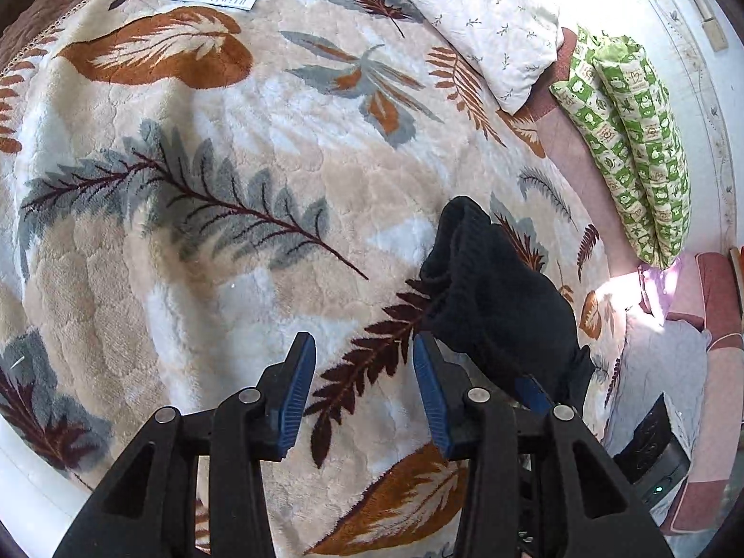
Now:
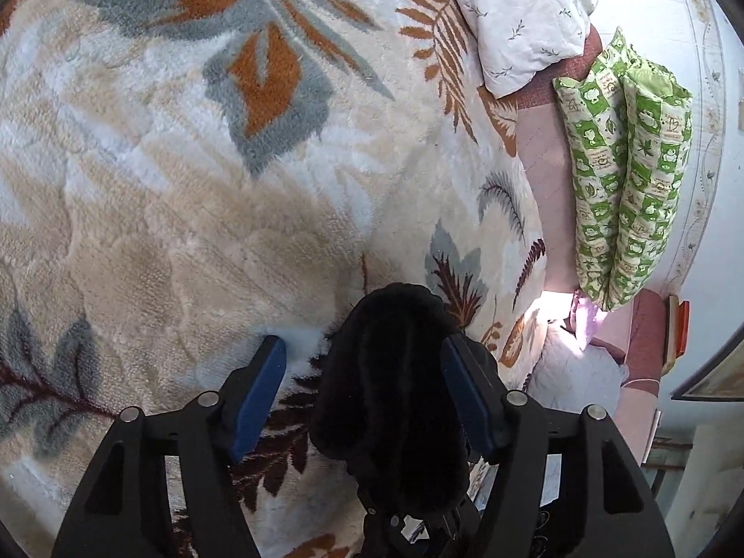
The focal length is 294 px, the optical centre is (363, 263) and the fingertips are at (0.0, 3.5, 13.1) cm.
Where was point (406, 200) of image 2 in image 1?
[466, 175]
